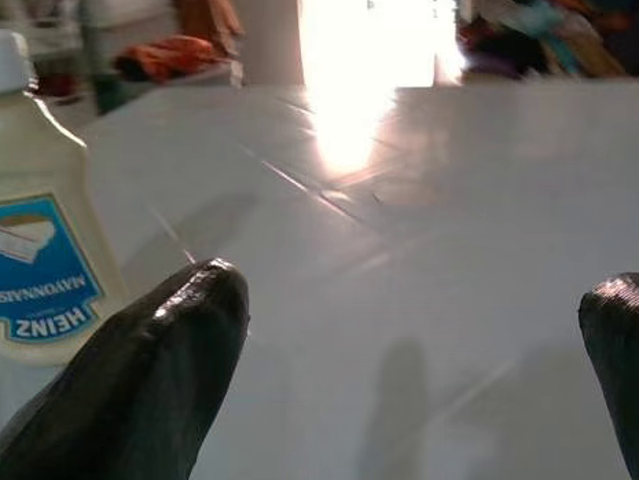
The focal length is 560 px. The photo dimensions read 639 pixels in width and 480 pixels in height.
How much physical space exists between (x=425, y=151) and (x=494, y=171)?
0.269 feet

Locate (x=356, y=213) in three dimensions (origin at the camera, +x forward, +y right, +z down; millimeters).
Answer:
(411, 28, -19)

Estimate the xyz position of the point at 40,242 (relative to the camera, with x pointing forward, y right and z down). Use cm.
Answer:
(24.5, -11.8, 0.2)

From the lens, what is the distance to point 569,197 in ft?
1.340

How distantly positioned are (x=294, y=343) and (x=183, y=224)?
0.573 ft

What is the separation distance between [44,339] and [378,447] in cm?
15.9

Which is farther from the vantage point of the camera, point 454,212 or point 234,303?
point 454,212

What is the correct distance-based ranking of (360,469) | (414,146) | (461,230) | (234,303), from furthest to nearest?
(414,146)
(461,230)
(360,469)
(234,303)

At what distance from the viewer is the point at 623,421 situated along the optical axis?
84mm

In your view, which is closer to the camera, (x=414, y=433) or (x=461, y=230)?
(x=414, y=433)

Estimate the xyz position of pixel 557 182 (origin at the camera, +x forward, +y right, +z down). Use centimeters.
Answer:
(43.8, 19.1, -4.6)

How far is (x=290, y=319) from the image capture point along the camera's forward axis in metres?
0.294

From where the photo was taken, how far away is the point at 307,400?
9.39 inches

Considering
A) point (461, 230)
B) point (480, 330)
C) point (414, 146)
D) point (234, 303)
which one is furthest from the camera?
point (414, 146)

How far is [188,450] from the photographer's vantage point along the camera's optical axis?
0.081 metres

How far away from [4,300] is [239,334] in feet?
0.641

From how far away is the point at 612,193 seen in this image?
41.0cm

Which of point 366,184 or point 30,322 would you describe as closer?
point 30,322

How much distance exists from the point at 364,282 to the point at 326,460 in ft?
0.425

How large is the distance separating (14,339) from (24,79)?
11.3cm

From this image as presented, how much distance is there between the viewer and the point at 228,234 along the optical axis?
15.57 inches

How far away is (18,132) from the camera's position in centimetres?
23.2

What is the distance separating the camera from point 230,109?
786 millimetres
